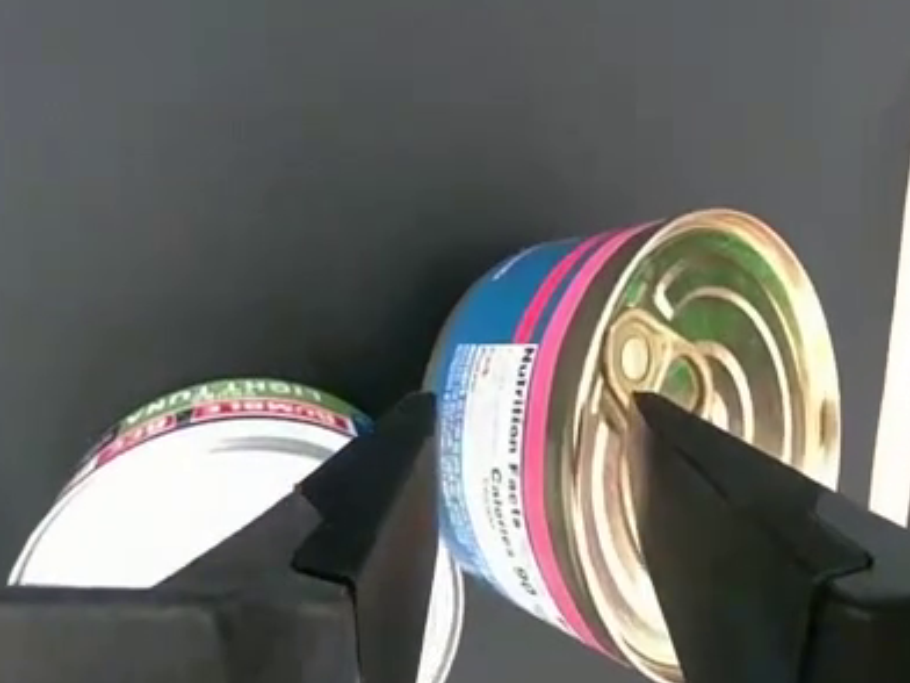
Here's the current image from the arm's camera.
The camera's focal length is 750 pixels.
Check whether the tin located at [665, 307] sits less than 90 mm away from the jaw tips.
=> Yes
